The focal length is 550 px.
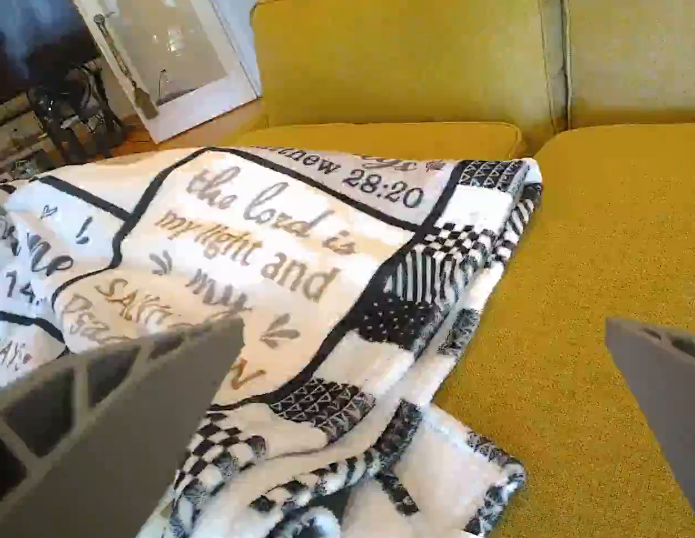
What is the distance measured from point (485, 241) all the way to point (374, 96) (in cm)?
51.5

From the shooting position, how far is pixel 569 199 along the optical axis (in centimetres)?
47.4

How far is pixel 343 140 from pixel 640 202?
0.485 metres

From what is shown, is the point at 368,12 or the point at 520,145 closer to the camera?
the point at 520,145

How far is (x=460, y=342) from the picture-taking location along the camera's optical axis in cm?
38.9

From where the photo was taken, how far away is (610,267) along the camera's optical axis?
0.390m

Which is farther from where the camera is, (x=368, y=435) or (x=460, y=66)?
(x=460, y=66)

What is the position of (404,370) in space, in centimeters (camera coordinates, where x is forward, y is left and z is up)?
(35.8, -3.5, -6.6)

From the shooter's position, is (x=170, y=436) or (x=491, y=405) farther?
(x=491, y=405)

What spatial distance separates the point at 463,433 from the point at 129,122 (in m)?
4.397

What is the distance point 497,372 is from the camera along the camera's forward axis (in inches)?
14.35

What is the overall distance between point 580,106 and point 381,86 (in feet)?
1.074

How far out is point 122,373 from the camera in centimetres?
9.2

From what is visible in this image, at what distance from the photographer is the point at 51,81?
3.879m

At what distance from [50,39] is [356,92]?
157.63 inches

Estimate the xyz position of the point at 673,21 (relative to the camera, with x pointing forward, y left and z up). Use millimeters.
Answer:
(547, -382, 286)

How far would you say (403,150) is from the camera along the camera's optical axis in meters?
0.712

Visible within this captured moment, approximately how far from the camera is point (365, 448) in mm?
314

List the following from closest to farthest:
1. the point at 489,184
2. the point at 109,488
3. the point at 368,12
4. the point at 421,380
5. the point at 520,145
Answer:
the point at 109,488
the point at 421,380
the point at 489,184
the point at 520,145
the point at 368,12

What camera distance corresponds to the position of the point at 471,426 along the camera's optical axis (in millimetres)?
343

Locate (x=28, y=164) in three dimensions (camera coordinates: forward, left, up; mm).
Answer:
(4301, 2571, 786)

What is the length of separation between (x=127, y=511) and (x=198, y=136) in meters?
3.820

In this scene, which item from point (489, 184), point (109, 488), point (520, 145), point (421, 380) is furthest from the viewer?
point (520, 145)
